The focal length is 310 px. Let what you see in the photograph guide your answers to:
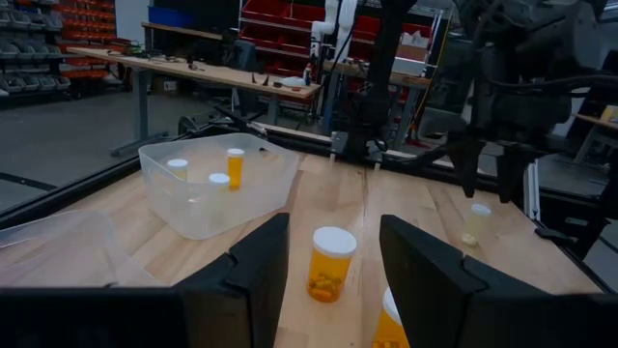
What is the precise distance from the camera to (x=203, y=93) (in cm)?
434.7

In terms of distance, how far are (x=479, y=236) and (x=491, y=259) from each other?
0.204 ft

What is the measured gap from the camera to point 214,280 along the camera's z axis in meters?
0.061

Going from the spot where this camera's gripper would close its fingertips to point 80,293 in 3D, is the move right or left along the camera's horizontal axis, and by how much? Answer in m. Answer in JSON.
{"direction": "left", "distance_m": 0.036}

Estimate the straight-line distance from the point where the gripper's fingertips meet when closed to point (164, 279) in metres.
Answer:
0.276

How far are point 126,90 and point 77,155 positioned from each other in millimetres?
2516

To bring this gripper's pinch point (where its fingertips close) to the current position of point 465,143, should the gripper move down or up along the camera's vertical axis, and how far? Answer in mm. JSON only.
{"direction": "up", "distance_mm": 62}

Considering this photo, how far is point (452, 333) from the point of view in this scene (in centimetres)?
6.4

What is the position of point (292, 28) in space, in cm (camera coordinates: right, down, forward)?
(-20.3, -155.9, 326.7)

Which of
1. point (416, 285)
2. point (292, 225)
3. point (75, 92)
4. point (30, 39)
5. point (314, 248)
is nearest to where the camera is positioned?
point (416, 285)

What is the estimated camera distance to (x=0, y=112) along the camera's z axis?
2.945 metres

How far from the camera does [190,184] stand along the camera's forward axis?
35.9cm

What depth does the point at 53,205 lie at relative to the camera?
15.71 inches

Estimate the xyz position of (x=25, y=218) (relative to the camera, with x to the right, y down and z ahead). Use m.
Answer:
(-0.339, 0.049, 0.367)

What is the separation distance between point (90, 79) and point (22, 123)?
1.351 metres

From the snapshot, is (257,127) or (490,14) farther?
(257,127)

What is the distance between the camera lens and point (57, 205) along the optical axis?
403 mm

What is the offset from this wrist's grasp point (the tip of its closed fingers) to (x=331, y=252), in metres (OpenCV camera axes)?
(0.010, 0.054, 0.195)

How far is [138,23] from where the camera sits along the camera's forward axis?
147.20 inches

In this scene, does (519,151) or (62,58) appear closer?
(519,151)

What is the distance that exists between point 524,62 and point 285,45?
3199 millimetres

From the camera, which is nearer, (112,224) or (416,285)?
(416,285)

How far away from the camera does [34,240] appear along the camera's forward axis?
33.4 centimetres

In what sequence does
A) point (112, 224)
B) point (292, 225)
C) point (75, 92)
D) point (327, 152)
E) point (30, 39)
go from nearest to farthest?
1. point (112, 224)
2. point (292, 225)
3. point (327, 152)
4. point (30, 39)
5. point (75, 92)

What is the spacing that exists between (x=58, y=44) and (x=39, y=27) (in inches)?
9.17

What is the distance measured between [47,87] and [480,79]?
448.8cm

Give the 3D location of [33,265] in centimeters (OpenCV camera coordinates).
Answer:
(-27.1, 8.6, 30.2)
